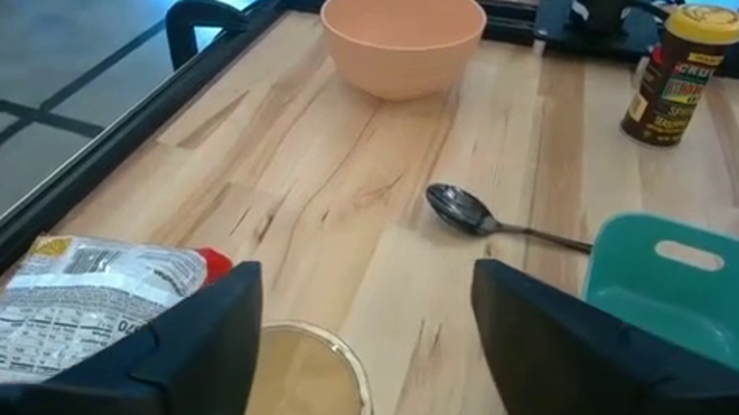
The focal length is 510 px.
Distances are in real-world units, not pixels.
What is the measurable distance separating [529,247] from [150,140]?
1.067 feet

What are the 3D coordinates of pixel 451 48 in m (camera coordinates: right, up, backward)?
(0.068, 0.132, -0.421)

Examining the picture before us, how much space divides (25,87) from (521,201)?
242.1 cm

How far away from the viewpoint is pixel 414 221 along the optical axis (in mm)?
375

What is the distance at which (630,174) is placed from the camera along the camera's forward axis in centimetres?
42.2

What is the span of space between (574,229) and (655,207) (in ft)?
0.238

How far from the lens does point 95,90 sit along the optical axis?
6.870 ft

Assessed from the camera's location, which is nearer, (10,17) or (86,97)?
(86,97)

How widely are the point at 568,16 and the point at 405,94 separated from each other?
0.820 feet

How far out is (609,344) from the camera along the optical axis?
71mm

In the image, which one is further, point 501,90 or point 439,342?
point 501,90

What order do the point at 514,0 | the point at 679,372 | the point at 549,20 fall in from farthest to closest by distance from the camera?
1. the point at 514,0
2. the point at 549,20
3. the point at 679,372

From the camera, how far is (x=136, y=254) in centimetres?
28.6

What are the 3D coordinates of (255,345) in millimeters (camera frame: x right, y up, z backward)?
(-22, -27, -96)

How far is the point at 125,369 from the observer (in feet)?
0.194

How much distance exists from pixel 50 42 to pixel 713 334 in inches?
114.87

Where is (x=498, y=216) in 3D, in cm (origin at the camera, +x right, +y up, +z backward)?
(9.4, -0.7, -38.1)

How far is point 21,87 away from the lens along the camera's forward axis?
2094 mm

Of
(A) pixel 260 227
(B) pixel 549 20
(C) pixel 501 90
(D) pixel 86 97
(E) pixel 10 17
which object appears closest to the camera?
(A) pixel 260 227

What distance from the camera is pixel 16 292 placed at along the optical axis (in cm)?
26.9

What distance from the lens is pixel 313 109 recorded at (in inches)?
18.69

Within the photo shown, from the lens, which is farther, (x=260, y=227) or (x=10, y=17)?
(x=10, y=17)

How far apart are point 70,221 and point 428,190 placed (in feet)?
0.867
